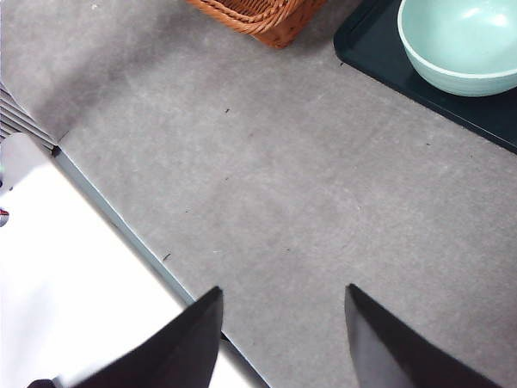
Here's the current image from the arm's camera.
Q: If a grasp were aimed at the exact centre of this view, on which side of the gripper would the teal bowl @ (x=473, y=47) be, right or left?
A: Right.
Q: For a grab at the centre of this view, which way should the robot correct to get the dark tray @ (x=513, y=118), right or left?
A: Right.
